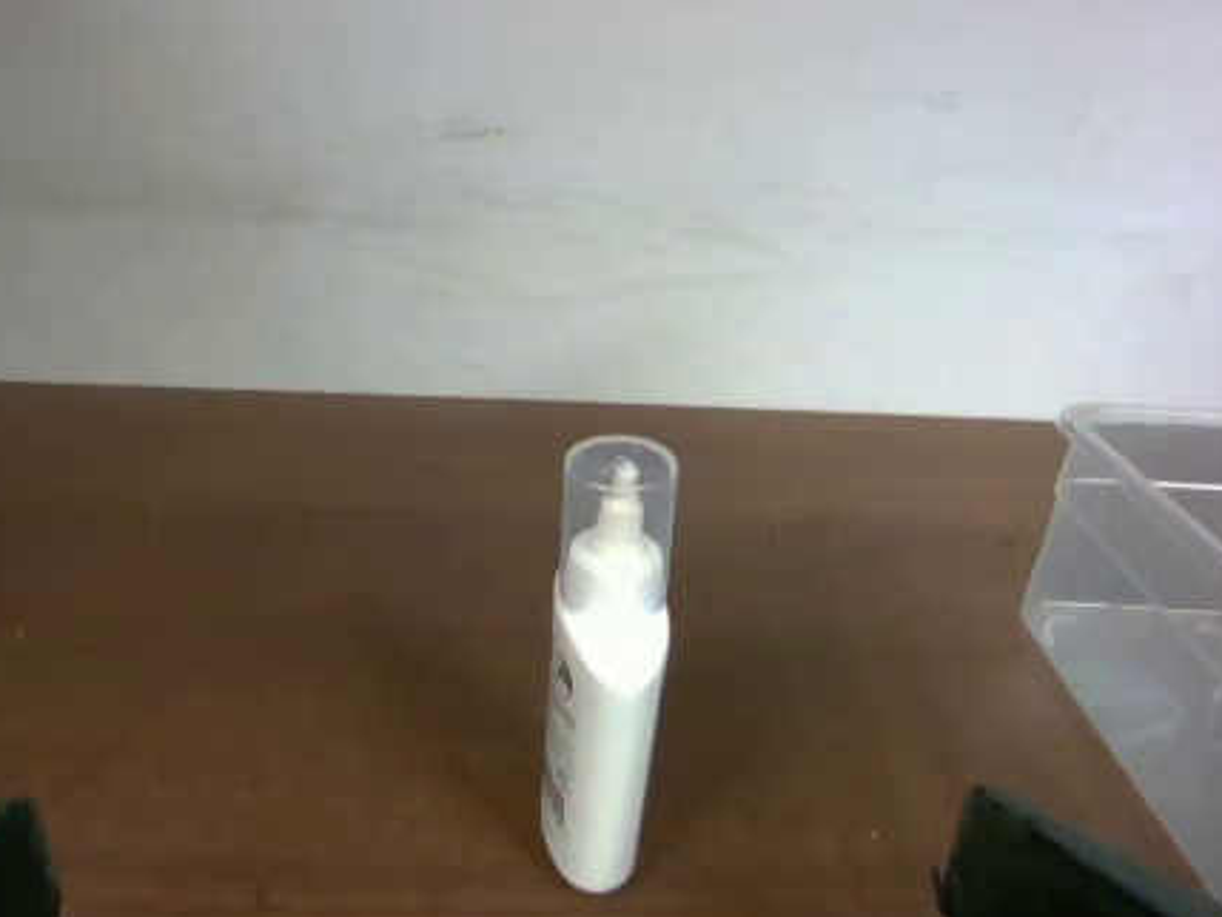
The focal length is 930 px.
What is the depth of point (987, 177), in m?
0.546
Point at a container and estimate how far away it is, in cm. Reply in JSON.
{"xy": [1220, 613], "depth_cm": 29.0}
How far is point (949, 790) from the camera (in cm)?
33.2
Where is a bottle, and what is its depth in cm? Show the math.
Pixel: (611, 622)
Edge pixels: (552, 661), (660, 667)
Apparent size = sqrt((660 - 552)^2 + (667 - 661)^2) = 108 px
True size ≈ 2.9 cm
Depth = focal length * true size / apparent size = 930 * 2.9 / 108 = 25.0 cm
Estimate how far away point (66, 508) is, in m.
0.484
